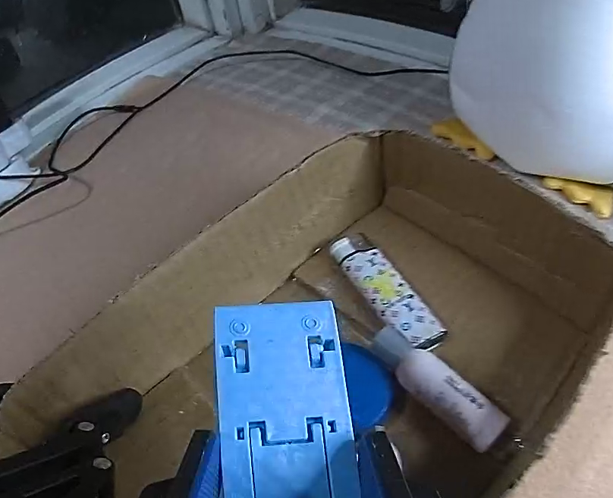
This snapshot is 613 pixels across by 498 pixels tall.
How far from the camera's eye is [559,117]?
0.263 meters

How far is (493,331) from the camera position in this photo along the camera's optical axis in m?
0.227

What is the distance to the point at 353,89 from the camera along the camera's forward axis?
0.438 m

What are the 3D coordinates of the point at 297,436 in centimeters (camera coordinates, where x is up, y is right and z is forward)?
(-4.8, -0.2, 11.4)

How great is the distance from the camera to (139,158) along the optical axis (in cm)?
39.7

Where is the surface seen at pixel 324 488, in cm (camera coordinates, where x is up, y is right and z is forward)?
(-6.0, 0.5, 10.7)

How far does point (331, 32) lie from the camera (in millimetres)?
522

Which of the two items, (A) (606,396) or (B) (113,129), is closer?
(A) (606,396)

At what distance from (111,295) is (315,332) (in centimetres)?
20.3

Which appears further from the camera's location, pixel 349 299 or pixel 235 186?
pixel 235 186

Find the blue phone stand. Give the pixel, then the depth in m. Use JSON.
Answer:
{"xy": [284, 418], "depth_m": 0.116}

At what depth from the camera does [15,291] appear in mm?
306

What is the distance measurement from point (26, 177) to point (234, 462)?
0.391 metres

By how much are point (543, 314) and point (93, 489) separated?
0.754ft

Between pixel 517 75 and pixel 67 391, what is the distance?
1.051 feet

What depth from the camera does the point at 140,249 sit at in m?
0.313

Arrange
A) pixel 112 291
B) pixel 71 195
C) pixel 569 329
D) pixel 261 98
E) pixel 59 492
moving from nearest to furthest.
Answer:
pixel 59 492, pixel 569 329, pixel 112 291, pixel 71 195, pixel 261 98

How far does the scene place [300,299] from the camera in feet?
0.854

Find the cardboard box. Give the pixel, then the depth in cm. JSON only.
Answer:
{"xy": [581, 327], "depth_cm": 21.9}
